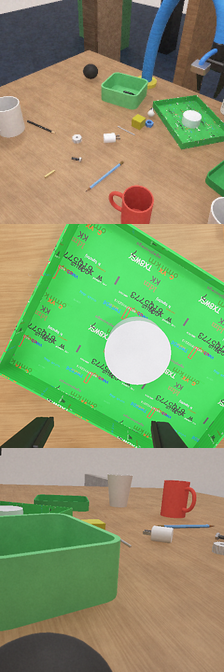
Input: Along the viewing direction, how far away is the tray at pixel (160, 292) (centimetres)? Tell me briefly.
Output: Roughly 22.1 cm.
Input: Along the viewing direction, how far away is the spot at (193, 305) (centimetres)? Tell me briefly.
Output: Roughly 22.1 cm.
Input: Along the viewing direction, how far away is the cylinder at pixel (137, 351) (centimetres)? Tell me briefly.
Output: Roughly 20.2 cm.
